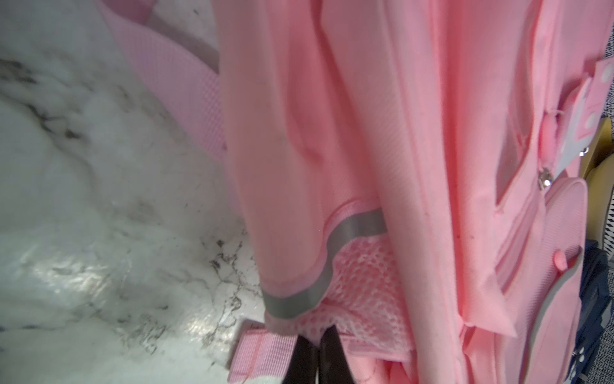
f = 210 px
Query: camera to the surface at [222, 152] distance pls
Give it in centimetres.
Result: 9.7cm
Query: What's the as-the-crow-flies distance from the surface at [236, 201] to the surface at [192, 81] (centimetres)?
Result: 5.1cm
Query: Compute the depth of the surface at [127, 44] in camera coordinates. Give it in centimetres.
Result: 7.9cm
